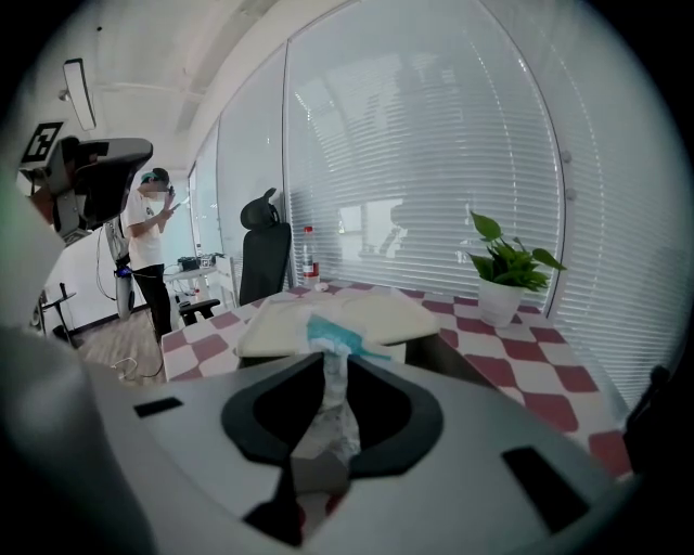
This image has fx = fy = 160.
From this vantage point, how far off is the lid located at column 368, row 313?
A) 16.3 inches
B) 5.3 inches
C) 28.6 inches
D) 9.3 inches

D)

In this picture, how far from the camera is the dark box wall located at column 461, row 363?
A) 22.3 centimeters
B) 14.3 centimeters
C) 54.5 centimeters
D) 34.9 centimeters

B)

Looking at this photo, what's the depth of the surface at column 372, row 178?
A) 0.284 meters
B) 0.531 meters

B)

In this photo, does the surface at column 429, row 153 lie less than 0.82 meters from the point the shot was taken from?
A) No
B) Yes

B)

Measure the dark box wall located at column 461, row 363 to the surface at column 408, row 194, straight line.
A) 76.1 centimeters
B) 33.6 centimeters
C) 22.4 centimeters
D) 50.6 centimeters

D)

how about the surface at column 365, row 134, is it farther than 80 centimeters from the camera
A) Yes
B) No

B)

